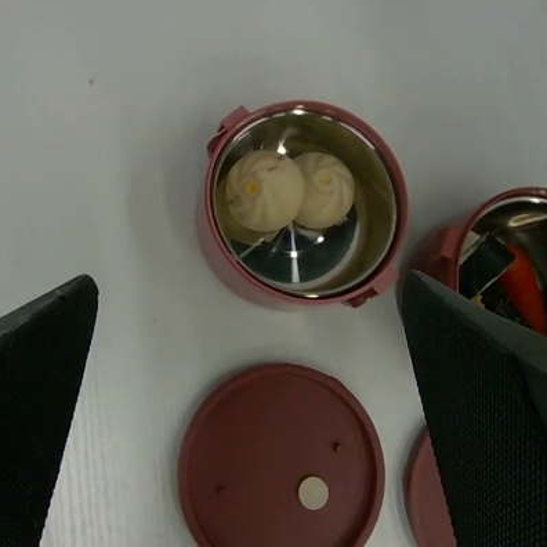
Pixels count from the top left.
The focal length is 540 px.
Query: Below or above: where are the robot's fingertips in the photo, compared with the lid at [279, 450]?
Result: above
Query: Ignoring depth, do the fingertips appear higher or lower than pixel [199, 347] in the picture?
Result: higher
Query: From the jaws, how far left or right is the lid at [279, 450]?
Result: right by 23 millimeters
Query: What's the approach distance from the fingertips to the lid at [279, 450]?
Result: ~36 millimeters
